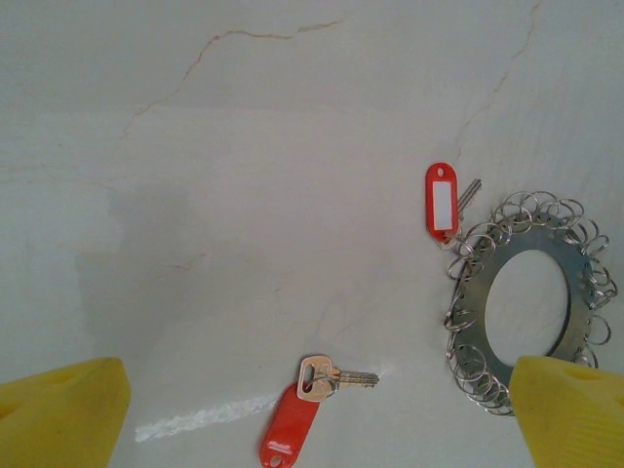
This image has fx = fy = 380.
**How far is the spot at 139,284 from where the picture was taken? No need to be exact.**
18 cm

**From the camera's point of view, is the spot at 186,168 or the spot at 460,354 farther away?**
the spot at 460,354

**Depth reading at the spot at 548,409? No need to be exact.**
8 cm

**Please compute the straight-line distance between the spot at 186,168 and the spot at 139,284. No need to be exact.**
6 cm

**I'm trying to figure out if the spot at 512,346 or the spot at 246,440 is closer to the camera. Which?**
the spot at 246,440

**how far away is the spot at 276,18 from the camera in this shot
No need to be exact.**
19 cm

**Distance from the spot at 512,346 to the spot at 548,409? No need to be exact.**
22 cm

